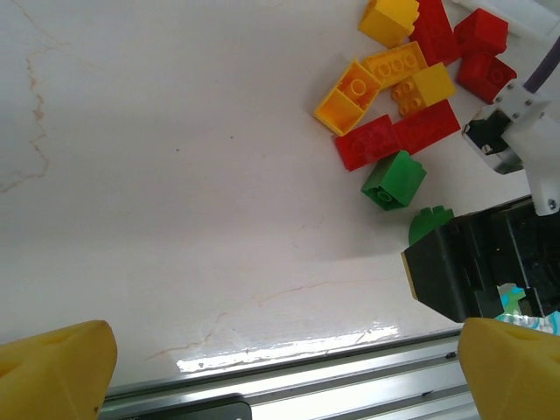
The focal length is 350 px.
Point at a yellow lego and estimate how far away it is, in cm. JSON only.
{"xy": [429, 87], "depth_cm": 30.4}
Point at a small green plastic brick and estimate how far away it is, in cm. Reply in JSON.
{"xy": [391, 185], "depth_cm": 28.2}
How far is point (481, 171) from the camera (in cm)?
35.1
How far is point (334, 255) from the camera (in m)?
0.30
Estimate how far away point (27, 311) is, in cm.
22.9
